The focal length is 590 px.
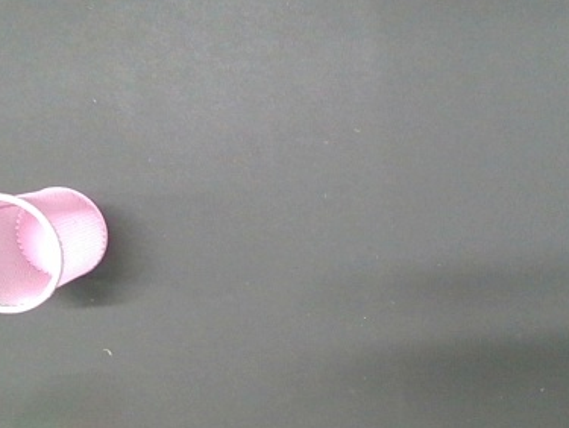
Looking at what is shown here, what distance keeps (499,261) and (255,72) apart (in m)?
0.263

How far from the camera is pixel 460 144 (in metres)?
0.492

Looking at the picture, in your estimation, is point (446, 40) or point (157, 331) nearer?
point (446, 40)

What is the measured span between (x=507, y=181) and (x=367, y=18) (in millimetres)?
177

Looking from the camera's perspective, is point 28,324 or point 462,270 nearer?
point 462,270

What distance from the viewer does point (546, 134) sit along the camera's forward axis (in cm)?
48.3

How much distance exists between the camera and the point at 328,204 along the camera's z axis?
0.509 metres

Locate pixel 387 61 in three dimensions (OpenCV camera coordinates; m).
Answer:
(0.085, -0.124, 0.491)

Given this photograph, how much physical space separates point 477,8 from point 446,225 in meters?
0.176

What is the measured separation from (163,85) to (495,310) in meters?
0.345

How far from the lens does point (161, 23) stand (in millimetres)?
508

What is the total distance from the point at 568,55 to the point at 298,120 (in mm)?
226

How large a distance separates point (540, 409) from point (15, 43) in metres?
0.560

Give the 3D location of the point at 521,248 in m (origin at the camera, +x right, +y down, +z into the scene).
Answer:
(0.204, 0.029, 0.495)

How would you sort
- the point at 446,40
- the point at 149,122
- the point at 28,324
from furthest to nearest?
the point at 28,324, the point at 149,122, the point at 446,40

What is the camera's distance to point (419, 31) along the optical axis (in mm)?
486

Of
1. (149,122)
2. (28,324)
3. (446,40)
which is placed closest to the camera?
(446,40)

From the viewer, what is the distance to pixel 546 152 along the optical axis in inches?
19.08

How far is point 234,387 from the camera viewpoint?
0.537 metres

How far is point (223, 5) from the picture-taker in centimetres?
50.1

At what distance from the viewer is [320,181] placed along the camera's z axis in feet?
1.666

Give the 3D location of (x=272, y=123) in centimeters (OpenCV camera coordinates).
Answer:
(-0.9, -7.5, 50.7)

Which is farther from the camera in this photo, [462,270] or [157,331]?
[157,331]
